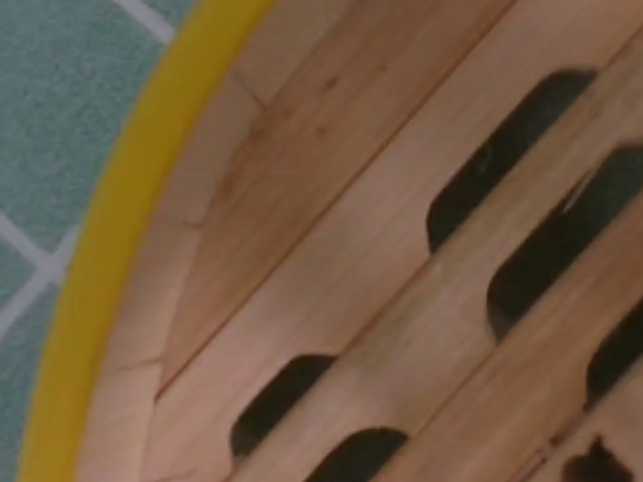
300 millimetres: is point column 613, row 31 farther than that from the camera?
No
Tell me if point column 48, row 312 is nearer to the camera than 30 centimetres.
Yes
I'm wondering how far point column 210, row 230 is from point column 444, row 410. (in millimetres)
38 millimetres
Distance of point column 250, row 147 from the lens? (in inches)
Somewhere near 6.0 inches.
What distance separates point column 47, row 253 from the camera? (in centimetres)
It's 18.6 centimetres away.
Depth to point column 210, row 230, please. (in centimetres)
Looks like 15.2 centimetres.
